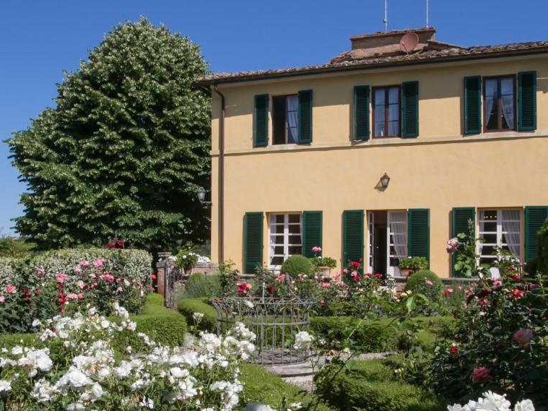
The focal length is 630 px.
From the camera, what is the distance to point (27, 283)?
8261mm

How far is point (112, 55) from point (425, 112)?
1048cm

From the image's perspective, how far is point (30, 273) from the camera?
826 centimetres

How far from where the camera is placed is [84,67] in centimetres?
2045

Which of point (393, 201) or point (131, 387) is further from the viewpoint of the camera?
point (393, 201)

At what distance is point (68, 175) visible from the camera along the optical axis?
19.2 m

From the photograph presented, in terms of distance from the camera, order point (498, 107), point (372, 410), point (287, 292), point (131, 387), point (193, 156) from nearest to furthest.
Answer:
1. point (131, 387)
2. point (372, 410)
3. point (287, 292)
4. point (498, 107)
5. point (193, 156)

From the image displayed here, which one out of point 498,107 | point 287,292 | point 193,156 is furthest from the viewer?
point 193,156

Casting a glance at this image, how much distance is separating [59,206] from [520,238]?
13.4 m

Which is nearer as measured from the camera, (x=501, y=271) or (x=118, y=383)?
(x=118, y=383)

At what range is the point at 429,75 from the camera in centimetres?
1548

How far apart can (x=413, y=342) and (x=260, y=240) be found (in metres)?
9.84

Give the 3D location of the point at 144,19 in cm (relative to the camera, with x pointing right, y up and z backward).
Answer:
(-454, 654, -2192)

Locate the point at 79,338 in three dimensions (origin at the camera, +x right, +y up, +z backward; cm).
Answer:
(-130, -89, -414)

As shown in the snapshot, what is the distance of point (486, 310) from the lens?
17.7 feet

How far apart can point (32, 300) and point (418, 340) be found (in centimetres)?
492

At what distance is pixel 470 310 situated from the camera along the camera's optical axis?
20.5 feet

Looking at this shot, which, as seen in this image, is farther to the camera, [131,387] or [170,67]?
[170,67]

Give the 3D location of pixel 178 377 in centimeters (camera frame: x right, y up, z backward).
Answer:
(-44, -80, -291)

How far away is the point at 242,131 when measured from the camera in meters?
17.1

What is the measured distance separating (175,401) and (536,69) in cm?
1387

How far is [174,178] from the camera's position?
20436 millimetres

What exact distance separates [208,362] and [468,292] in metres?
3.61
